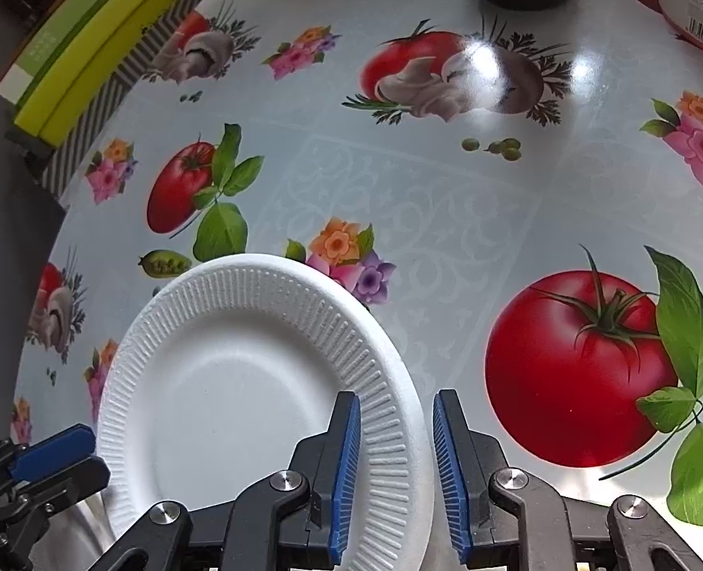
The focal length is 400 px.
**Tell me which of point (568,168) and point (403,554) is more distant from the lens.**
Point (568,168).

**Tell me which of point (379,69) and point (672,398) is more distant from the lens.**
Point (379,69).

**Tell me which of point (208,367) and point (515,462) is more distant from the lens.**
Point (208,367).

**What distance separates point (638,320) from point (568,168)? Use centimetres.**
6.7 cm.

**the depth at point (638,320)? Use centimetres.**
11.1 cm.

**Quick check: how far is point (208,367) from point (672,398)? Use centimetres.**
18.6 cm.

